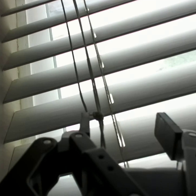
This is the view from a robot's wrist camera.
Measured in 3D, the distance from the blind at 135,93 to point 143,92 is 0.8 cm.
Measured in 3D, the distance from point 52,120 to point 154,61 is 12.1 cm.
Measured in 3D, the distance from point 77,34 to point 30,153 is 17.5 cm.
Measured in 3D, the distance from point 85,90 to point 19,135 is 8.6 cm.
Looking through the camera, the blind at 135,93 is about 20.2 cm away.
